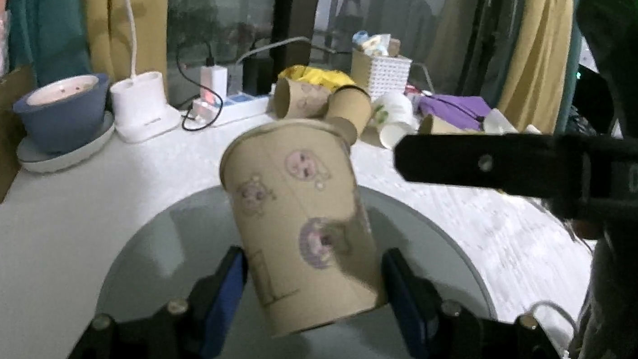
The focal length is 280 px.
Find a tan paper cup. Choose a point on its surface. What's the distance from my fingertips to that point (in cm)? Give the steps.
Where the fingertips would meet: at (312, 256), depth: about 13.1 cm
Tan paper cup: at (301, 222), depth: about 10.2 cm
Ahead = object depth - fingertip depth = 10.2 - 13.1 = -2.9 cm
Right of the fingertips: about -0.4 cm
Down from the fingertips: about -2.1 cm
Total distance = sqrt(ahead^2 + right^2 + down^2) = sqrt((-2.9)^2 + (-0.4)^2 + (-2.1)^2) = 3.6 cm
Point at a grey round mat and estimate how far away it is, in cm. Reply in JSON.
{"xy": [427, 235], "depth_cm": 25.6}
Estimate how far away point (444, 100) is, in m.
0.550
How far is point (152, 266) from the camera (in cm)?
18.3
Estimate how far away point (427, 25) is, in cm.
81.7
